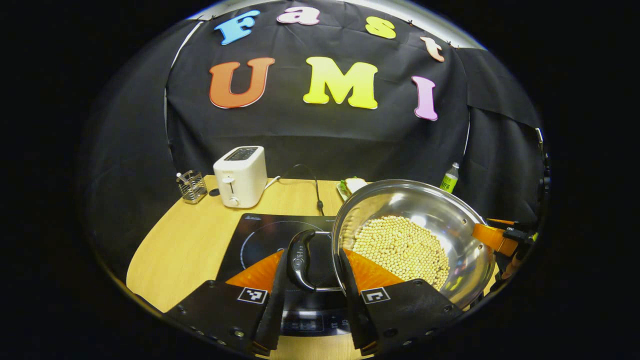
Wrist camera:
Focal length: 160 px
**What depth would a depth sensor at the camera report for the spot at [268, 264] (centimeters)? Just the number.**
10.7

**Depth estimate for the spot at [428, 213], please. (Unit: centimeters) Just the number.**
23.4

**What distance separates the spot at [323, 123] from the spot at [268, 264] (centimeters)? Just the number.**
68.9

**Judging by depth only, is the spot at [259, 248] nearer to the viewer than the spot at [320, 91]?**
yes

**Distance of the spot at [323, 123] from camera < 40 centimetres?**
no

